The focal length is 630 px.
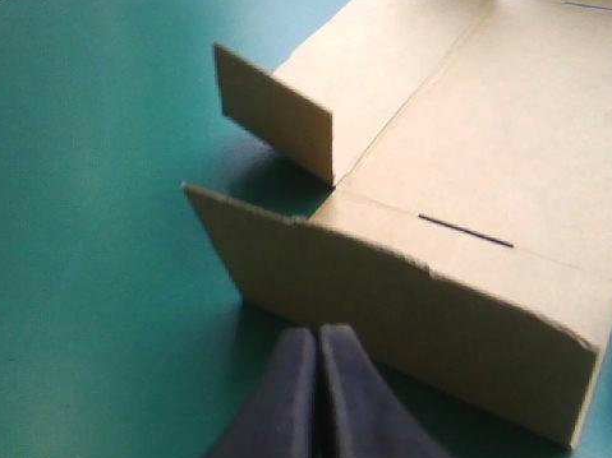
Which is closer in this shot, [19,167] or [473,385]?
[473,385]

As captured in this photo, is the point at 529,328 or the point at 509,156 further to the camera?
the point at 509,156

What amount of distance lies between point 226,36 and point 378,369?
1.288 feet

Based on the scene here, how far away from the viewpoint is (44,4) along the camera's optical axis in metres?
0.674

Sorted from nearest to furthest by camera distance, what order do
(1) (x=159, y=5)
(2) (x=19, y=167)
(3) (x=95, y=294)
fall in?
(3) (x=95, y=294) < (2) (x=19, y=167) < (1) (x=159, y=5)

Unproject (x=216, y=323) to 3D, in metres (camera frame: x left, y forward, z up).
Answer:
(0.048, 0.344, -0.051)

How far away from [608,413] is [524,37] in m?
0.361

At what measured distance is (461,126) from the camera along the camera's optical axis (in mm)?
458

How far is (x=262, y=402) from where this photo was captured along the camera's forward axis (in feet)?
0.295

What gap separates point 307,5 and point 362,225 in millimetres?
330

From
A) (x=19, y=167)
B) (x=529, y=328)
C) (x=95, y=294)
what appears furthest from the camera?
(x=19, y=167)

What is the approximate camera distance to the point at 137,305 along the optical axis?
35.8 centimetres

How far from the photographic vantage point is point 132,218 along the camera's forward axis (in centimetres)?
41.2

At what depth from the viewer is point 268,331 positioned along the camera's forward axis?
338mm

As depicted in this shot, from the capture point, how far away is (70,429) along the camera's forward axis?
0.999ft

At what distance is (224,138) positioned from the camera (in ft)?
1.553

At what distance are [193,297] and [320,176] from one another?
0.122 m

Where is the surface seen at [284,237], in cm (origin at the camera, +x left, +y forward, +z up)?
(1.0, 28.1, -0.4)

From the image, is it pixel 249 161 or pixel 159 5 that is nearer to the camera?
pixel 249 161

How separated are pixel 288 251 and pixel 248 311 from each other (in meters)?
0.073

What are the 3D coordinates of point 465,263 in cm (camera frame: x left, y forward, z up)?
(-9.2, 36.4, -2.0)

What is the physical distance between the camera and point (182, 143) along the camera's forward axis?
0.471 meters

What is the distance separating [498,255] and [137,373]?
0.210 metres
